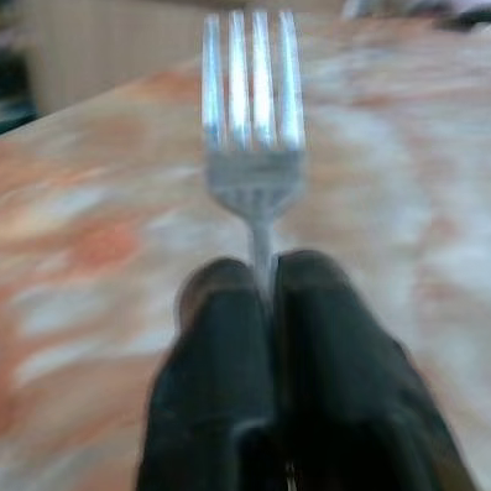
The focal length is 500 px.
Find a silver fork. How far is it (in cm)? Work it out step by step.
Location: (252, 152)
Opposite edges: (207, 157), (303, 150)
Span in the image = √((303 - 207)² + (157 - 150)²) = 96 px
Actual span ≈ 2.3 cm
Depth = focal length · actual span / span in the image = 500 · 2.3 / 96 = 12.0 cm
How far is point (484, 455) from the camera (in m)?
0.18
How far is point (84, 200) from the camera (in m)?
0.32
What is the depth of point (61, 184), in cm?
33.7
